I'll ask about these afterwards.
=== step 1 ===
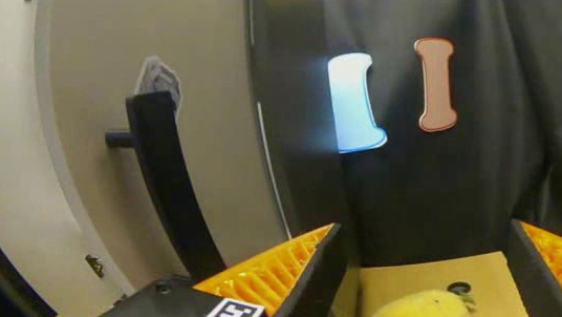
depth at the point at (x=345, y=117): 81.6cm
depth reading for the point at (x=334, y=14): 91.5cm
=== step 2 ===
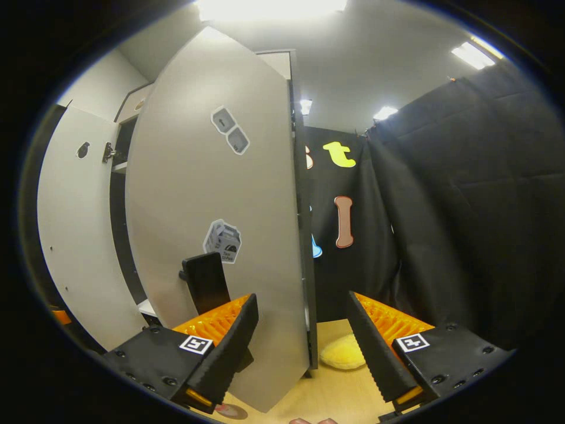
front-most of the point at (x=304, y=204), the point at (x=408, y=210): the point at (x=304, y=204)
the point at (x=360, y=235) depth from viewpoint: 108.4cm
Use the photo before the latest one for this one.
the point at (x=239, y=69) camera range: 31.9cm
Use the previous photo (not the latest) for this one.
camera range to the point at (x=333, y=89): 82.7cm
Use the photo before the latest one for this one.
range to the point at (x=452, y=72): 93.9cm
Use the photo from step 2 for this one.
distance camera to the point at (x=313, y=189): 102.3cm
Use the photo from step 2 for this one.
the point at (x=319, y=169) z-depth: 109.8cm
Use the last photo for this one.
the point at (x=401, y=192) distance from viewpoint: 99.0cm
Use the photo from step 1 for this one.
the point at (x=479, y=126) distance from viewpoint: 97.2cm
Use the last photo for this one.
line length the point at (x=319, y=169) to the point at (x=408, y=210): 60.8cm
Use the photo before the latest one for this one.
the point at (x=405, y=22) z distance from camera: 90.9cm
